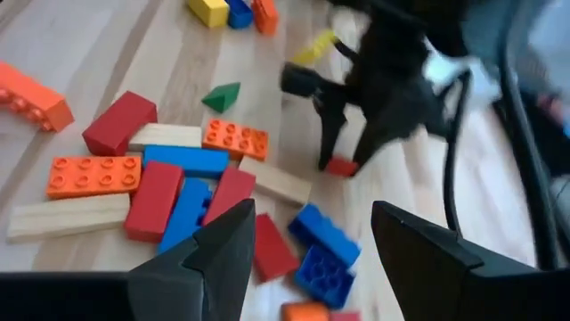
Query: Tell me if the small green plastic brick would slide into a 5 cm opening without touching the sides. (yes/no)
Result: Yes.
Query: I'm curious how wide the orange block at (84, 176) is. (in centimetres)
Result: 3.2 cm.
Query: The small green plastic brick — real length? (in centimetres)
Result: 4.0 cm.
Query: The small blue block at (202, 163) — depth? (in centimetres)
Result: 27.1 cm.
